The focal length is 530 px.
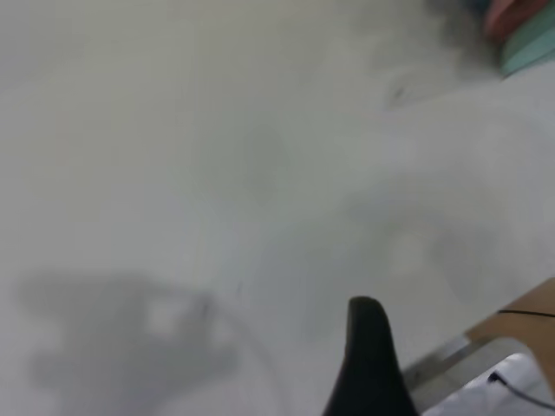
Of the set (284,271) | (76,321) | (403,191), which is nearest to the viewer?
(76,321)

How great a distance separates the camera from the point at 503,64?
570mm

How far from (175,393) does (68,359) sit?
0.089 metres

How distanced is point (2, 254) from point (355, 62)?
35.6cm

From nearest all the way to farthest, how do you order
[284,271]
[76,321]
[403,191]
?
[76,321] < [284,271] < [403,191]

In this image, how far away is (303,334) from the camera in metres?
0.476

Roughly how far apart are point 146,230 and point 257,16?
0.733 feet

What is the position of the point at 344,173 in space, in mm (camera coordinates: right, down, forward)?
(58, -39, 504)

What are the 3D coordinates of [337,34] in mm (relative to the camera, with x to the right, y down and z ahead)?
(53, -176, 520)

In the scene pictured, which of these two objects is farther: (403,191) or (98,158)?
(403,191)

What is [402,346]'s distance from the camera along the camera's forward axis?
1.635 ft

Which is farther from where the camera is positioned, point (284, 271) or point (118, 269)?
point (284, 271)

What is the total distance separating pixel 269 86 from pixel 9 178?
23.3 cm

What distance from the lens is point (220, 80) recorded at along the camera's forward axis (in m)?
0.481

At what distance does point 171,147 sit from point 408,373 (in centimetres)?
29.8

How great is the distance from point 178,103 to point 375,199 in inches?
7.99

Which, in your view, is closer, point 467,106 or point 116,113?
point 116,113

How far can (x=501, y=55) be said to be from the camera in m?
0.572

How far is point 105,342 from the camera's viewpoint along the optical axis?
1.413ft

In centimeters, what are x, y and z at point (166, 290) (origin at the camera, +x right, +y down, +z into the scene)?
(-9.8, 6.4, 44.8)

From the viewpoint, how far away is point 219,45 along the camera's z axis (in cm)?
48.4

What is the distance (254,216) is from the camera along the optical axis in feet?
1.558

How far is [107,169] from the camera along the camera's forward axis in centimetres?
44.5
